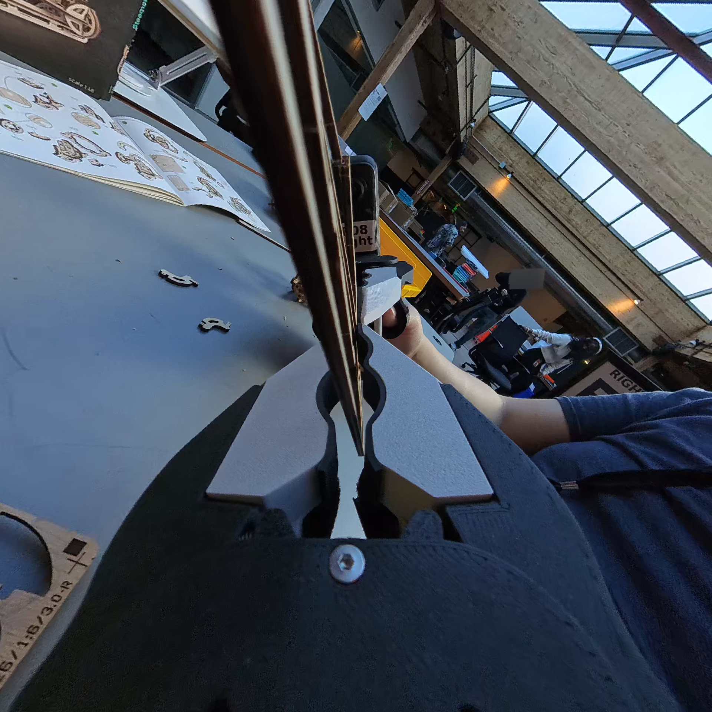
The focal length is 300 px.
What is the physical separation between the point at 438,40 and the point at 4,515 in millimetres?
7051

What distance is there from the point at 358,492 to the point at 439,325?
6.755ft

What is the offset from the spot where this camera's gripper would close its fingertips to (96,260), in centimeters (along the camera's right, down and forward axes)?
(-16.6, -4.7, 3.9)

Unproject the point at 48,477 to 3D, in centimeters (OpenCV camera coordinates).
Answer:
(-11.4, 4.5, 11.1)

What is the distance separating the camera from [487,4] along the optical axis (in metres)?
3.500

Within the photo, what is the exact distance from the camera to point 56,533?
3.87 inches

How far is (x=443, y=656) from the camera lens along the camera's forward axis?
41 mm

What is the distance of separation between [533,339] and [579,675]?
133.61 inches

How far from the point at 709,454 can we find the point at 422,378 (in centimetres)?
35.5

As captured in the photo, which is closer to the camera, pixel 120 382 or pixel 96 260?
pixel 120 382

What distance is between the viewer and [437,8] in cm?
375.0

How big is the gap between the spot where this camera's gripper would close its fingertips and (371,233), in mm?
166

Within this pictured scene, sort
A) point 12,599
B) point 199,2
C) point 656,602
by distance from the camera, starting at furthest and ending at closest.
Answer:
point 199,2 → point 656,602 → point 12,599

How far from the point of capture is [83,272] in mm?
180

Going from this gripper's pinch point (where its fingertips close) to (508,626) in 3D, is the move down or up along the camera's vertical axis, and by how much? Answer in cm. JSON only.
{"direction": "down", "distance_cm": 5.4}

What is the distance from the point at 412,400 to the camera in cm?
8.9

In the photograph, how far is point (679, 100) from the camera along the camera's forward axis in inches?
153.48

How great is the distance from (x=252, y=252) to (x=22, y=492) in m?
0.313

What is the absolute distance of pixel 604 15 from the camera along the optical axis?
3.969 meters

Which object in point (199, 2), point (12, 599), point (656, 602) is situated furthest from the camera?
point (199, 2)

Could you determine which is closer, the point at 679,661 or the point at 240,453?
the point at 240,453

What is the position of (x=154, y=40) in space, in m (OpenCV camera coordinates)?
(-2.300, -3.592, 3.402)

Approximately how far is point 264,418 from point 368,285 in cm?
12.2

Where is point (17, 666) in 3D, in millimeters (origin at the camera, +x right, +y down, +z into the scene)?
(-89, 82, 79)

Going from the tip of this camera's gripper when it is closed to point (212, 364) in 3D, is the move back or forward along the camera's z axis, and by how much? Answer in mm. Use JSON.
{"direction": "forward", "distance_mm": 50}

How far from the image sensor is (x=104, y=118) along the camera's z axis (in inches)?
11.81

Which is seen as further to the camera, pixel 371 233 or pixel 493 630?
pixel 371 233
